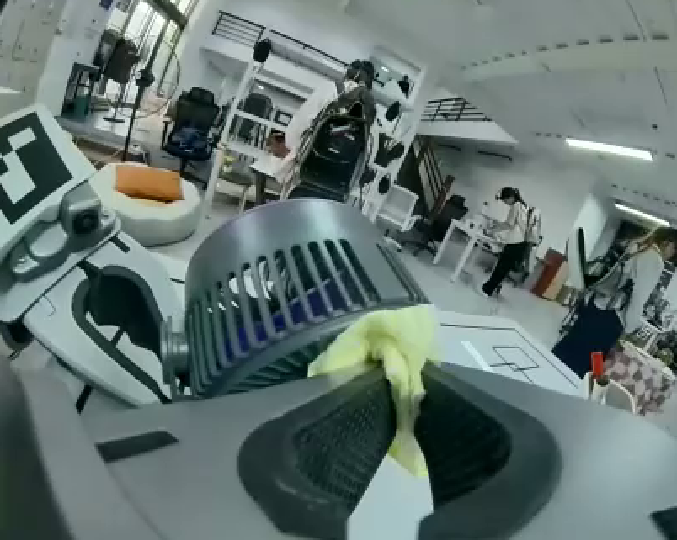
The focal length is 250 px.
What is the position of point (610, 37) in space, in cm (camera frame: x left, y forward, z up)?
(-208.2, 76.6, 188.3)

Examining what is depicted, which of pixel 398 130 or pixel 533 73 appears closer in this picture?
pixel 533 73

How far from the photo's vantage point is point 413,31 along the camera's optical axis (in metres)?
2.44

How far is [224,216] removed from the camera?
267.2 cm

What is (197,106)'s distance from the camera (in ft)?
9.53

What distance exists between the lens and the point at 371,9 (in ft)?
7.72

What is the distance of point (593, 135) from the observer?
84.65 inches

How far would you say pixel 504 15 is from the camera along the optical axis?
1358 millimetres

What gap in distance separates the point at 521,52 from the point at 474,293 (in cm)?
309.3

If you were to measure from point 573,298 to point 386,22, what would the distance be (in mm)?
6422

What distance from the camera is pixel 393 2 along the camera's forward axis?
2022 mm

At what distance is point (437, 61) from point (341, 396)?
4286mm

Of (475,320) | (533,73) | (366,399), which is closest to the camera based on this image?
(366,399)

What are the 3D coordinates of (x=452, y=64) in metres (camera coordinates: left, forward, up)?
(-1.527, 2.769, 3.042)

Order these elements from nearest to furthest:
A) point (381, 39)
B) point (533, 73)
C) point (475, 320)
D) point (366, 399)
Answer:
point (366, 399) < point (475, 320) < point (533, 73) < point (381, 39)

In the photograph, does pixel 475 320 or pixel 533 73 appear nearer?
pixel 475 320

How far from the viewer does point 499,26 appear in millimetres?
1530

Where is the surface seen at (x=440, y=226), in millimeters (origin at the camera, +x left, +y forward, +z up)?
(-1621, 3819, 693)

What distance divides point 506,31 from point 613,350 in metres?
3.13

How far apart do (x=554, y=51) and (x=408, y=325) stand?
316.5 cm

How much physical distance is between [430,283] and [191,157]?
10.952ft

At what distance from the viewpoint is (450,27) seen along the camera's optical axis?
198.5cm

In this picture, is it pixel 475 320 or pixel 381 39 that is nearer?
pixel 475 320
